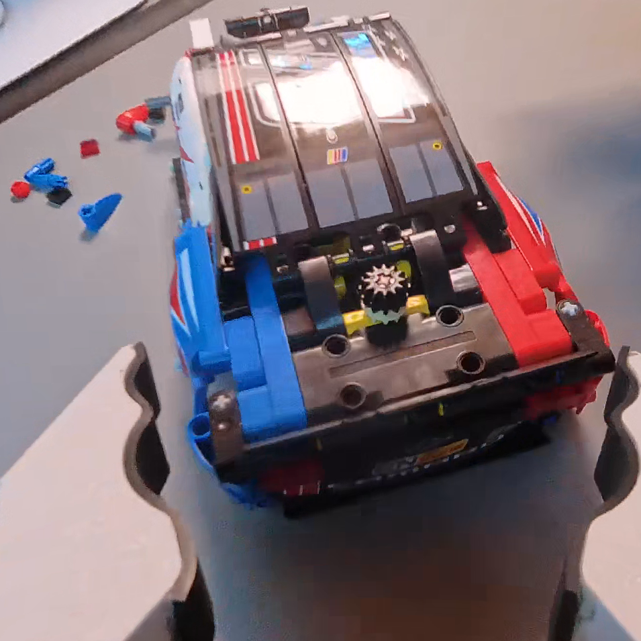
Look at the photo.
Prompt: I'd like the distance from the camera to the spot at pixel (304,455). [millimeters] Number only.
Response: 132

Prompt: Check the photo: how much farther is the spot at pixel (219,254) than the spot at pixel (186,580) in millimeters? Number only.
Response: 91

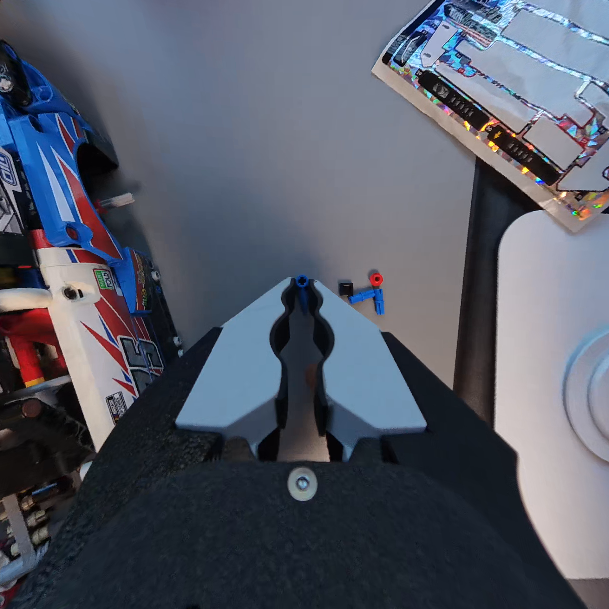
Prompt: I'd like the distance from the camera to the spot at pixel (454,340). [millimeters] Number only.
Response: 160

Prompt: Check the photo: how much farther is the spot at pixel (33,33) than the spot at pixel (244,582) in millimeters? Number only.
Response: 112

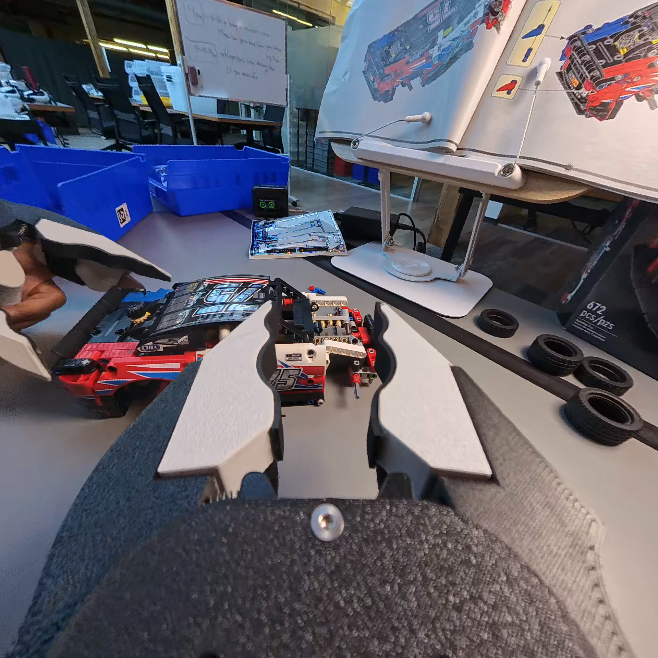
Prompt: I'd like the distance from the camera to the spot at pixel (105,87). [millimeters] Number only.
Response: 3251

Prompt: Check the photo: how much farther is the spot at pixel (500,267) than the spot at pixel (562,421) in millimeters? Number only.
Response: 2047

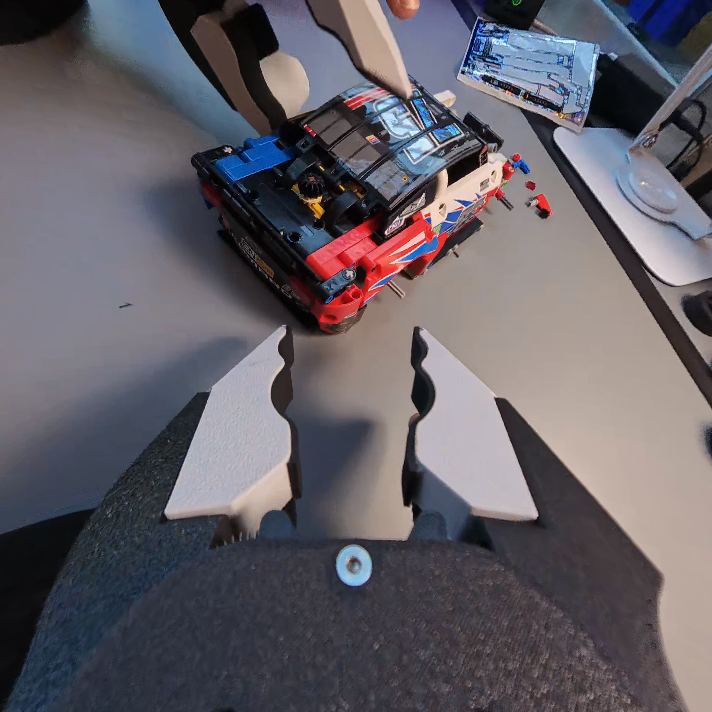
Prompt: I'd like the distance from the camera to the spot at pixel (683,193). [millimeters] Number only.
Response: 366

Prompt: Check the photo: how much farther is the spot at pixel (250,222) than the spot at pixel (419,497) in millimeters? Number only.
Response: 77

